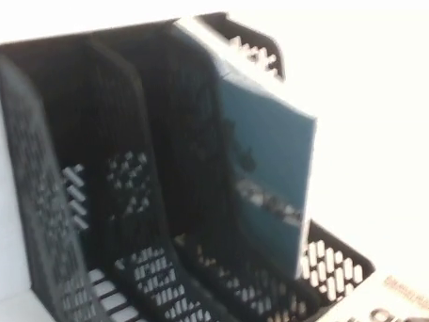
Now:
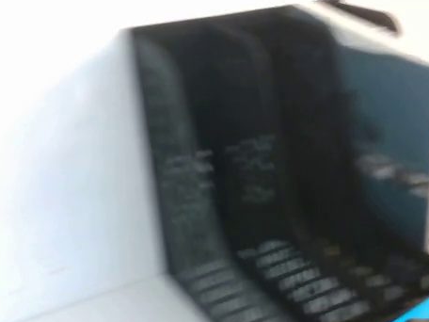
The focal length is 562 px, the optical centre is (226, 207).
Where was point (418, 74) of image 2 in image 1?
[290, 119]
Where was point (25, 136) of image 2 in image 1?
out of view
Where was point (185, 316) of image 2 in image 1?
out of view
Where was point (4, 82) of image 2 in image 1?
out of view
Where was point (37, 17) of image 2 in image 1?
out of view
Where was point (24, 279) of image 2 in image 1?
out of view
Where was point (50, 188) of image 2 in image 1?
out of view
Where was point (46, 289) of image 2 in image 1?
out of view
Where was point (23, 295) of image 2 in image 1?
out of view
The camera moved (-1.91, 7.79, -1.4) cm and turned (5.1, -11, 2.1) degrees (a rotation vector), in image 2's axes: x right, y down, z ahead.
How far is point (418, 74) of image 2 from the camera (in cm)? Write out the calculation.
In image 1: (290, 119)
Lens distortion: small
Corrected for the turn = (290, 119) rotated by (-5.1, 11, -2.1) degrees = (399, 163)
Disparity in y = 163 − 74 = 89 px
Pixels from centre = 163 − 207 = -44 px
Depth = (focal length × move down − pixels from centre × move ahead) ÷ disparity = (562 × 7.79 − (-44) × (-1.4)) ÷ 89 = (4377.98 − 61.6) ÷ 89 = 4316.38 ÷ 89 = 48.5 cm
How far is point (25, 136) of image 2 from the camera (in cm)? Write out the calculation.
In image 1: out of view, so can't triangulate
Depth by eye ≈ 51.4 cm
